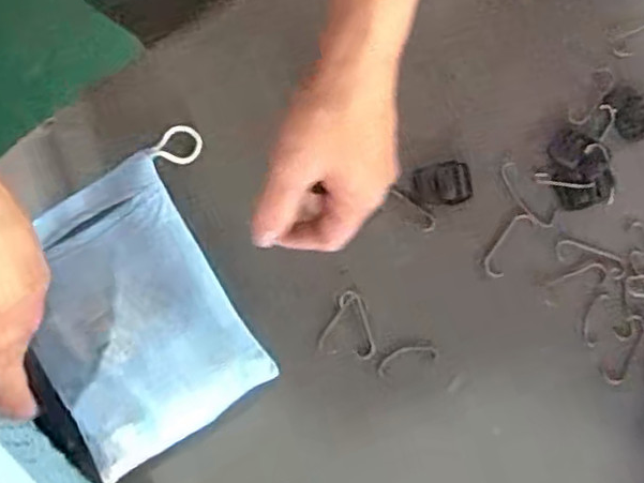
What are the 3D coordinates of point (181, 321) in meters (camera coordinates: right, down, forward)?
(-0.082, 0.046, 0.442)

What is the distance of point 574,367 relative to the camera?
0.44 metres

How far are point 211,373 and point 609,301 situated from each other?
25.0 centimetres

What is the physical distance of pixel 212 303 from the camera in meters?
0.45

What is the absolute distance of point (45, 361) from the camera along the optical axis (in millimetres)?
452

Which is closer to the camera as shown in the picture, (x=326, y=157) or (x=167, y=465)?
(x=326, y=157)

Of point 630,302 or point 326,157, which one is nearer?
point 326,157

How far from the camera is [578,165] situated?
44.2cm

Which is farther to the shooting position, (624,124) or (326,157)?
(624,124)

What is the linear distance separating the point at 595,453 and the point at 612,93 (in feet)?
0.76

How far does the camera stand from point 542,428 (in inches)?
17.24

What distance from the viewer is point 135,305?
1.460 ft

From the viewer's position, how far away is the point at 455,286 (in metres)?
0.45

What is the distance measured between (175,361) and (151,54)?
0.683 feet

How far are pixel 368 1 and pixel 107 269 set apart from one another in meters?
0.24

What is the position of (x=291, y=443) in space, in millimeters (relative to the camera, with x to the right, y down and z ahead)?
(-16, 123, 455)

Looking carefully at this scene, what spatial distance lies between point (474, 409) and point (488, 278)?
0.266ft

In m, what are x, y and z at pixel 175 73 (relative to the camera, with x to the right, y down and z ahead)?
(-0.100, -0.117, 0.490)

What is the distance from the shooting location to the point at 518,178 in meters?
0.45

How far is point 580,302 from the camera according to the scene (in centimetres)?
44.1

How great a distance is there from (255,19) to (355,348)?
0.777 feet
